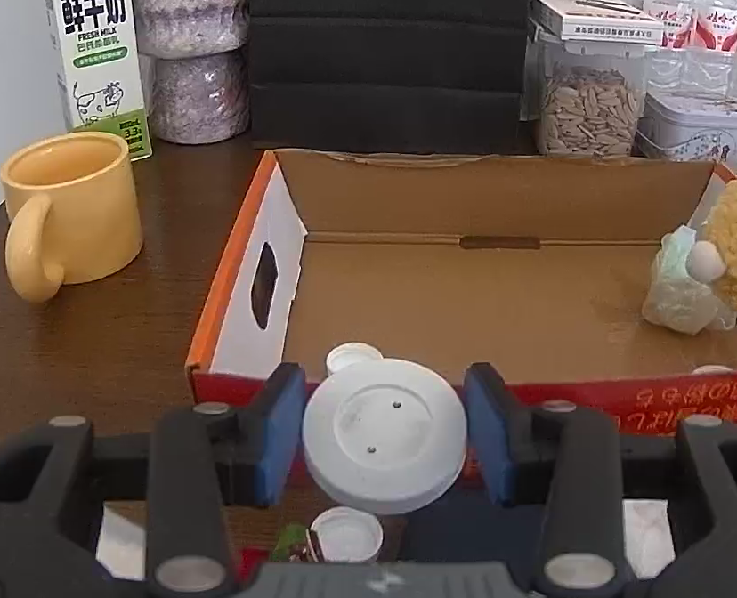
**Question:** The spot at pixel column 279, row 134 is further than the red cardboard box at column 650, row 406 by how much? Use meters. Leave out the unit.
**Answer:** 0.363

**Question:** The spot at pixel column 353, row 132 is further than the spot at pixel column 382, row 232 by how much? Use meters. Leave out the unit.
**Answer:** 0.143

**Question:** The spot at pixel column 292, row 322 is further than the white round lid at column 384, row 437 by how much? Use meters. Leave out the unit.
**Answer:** 0.262

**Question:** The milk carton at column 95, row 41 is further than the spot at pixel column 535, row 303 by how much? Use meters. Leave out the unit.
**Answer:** 0.105

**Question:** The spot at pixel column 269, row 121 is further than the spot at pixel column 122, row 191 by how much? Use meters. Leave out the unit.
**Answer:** 0.190

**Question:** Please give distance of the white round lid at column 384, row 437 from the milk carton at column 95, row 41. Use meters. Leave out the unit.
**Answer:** 0.519

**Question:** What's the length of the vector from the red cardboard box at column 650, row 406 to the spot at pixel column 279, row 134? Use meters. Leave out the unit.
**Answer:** 0.464

